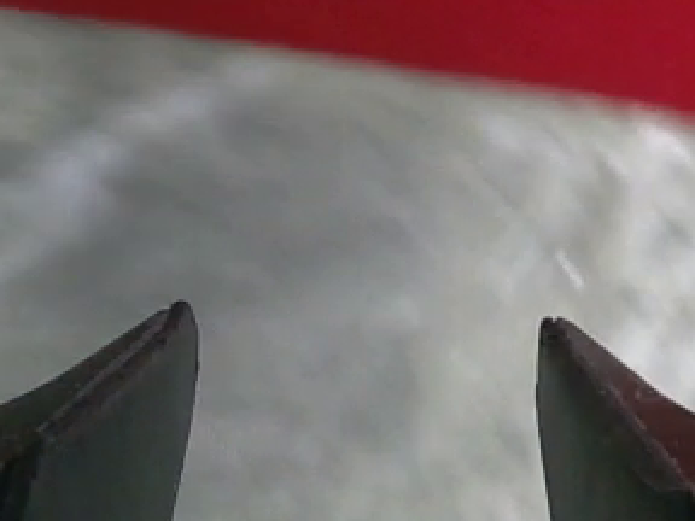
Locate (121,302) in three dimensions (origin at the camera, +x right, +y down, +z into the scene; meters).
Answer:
(-0.042, 0.008, 0.180)

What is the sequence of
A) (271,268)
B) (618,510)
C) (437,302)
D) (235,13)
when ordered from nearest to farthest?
1. (618,510)
2. (235,13)
3. (271,268)
4. (437,302)

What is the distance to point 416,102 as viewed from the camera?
0.628 feet

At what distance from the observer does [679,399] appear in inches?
10.61

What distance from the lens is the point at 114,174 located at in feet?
0.557

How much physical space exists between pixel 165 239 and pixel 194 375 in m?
0.036

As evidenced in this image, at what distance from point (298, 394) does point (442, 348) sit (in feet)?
0.120

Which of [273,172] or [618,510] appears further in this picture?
[273,172]

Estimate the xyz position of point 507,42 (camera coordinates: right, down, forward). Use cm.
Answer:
(3.3, -4.5, 19.1)

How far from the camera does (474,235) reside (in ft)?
0.694

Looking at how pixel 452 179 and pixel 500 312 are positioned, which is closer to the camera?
pixel 452 179

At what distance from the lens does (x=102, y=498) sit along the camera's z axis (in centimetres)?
10.7

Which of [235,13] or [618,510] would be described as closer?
[618,510]

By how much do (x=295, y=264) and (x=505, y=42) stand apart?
62 mm

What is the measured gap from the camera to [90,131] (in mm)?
165

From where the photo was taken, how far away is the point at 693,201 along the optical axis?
0.788 feet

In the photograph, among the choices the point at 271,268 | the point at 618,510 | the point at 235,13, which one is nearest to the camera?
the point at 618,510

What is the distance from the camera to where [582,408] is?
11.3 centimetres

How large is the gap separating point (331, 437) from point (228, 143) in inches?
2.97

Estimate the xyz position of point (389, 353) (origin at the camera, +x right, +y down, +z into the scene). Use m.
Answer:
(0.010, 0.021, 0.214)

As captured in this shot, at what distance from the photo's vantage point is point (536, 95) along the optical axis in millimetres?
204

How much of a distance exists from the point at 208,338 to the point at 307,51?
60 mm

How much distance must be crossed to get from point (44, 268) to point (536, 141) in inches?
4.22
